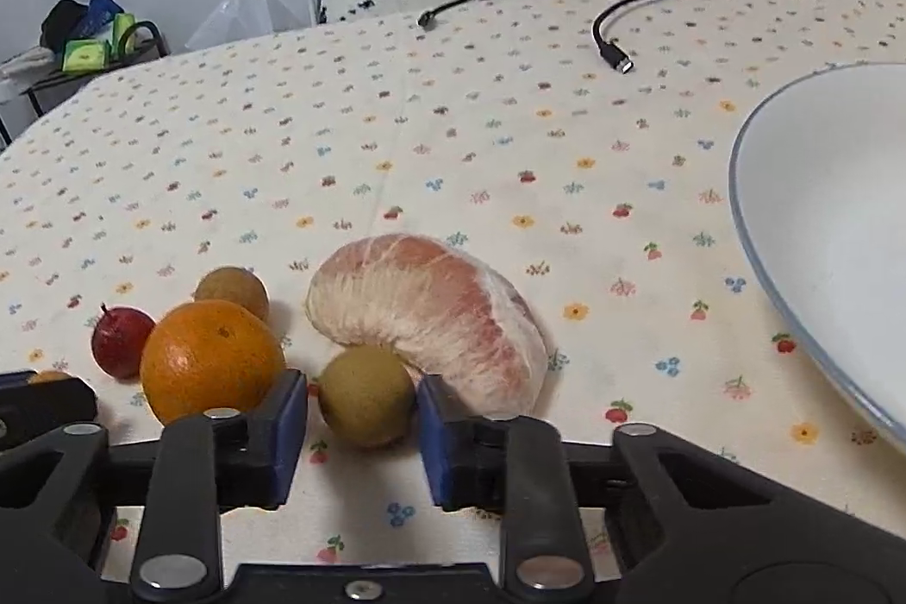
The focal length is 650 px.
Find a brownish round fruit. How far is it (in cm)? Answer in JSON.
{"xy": [232, 283], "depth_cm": 20.8}
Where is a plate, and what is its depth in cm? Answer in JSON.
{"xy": [859, 174], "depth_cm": 18.2}
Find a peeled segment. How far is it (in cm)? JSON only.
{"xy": [414, 295], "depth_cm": 18.9}
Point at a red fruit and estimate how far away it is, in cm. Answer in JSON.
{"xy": [121, 330], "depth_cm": 20.7}
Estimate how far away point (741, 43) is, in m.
0.313
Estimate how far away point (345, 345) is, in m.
0.203
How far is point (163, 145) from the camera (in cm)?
37.2
